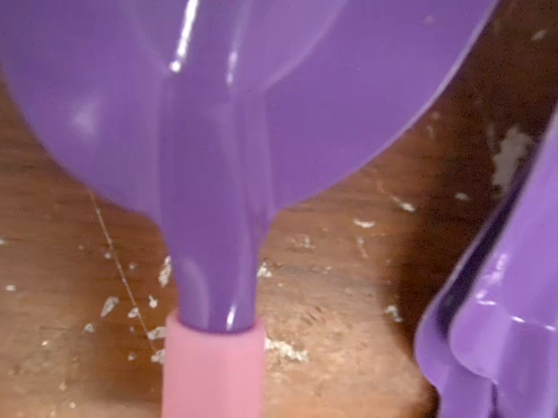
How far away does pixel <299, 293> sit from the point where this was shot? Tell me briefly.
Approximately 12.3 centimetres.

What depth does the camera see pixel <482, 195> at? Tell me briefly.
13.3 centimetres.

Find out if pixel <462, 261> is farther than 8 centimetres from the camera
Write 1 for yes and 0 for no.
1

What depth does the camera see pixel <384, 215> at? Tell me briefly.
Somewhere near 12.6 centimetres.

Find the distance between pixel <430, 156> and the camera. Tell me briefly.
I'd say 12.6 centimetres.

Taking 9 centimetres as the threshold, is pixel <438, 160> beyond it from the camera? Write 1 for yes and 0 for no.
1

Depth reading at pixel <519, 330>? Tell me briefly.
Somewhere near 13.5 centimetres.

